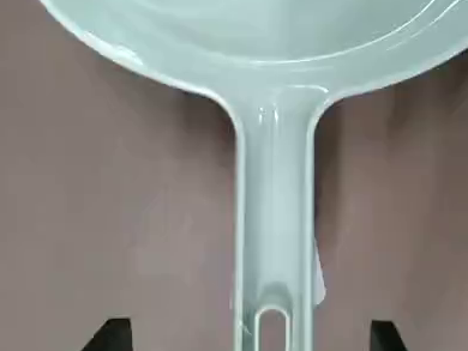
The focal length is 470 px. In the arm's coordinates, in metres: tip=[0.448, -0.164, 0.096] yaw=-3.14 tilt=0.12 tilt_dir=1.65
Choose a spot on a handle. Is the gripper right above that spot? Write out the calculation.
Handle: pixel (274, 126)
Where the gripper would land: (257, 296)
Offset right in the image ≈ 0.007 m
Offset up in the image ≈ 0.064 m
Image right, in the arm's axes = (cos(yaw), sin(yaw)) = (cos(-3.14), sin(-3.14)) = (-1.000, -0.002)
Image up, in the arm's axes = (-sin(yaw), cos(yaw)) = (0.002, -1.000)
Move = offset right × image right + offset up × image up = 0.007 × (-1.000, -0.002) + 0.064 × (0.002, -1.000) = (-0.007, -0.064) m
Goal = tip + move = (0.448, -0.164) + (-0.007, -0.064) = (0.441, -0.228) m
Length of the move = √((-0.007)² + (-0.064)²) = 0.064 m
Lined up (within 0.02 m)? 0.064 ≥ 0.02, so no
